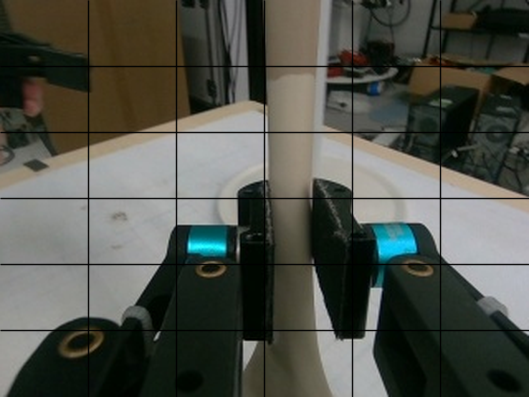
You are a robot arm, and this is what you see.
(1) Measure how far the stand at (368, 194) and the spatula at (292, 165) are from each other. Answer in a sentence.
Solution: Measured in 3D, the distance from the stand at (368, 194) to the spatula at (292, 165) is 31.9cm.
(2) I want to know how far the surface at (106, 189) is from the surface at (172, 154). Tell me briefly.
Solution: Straight-line distance, the surface at (106, 189) to the surface at (172, 154): 11.9cm.
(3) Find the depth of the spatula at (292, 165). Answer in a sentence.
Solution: The z-distance from the camera to the spatula at (292, 165) is 9.8cm.
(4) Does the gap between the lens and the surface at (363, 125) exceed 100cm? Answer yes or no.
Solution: yes
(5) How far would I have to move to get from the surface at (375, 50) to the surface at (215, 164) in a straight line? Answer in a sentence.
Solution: The Euclidean distance from the surface at (375, 50) to the surface at (215, 164) measures 319.8cm.
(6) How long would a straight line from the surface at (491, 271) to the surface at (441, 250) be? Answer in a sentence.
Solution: The Euclidean distance from the surface at (491, 271) to the surface at (441, 250) measures 4.2cm.
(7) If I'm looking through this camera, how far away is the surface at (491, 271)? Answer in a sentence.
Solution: The range from the camera to the surface at (491, 271) is 30.5cm.
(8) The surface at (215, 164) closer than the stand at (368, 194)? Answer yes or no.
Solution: no
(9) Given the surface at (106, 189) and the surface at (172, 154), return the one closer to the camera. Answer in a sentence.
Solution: The nearer to the camera, of the surface at (106, 189) and the surface at (172, 154), is the surface at (106, 189).
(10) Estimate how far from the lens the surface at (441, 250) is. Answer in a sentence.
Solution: The image puts the surface at (441, 250) at a depth of 33.4cm.
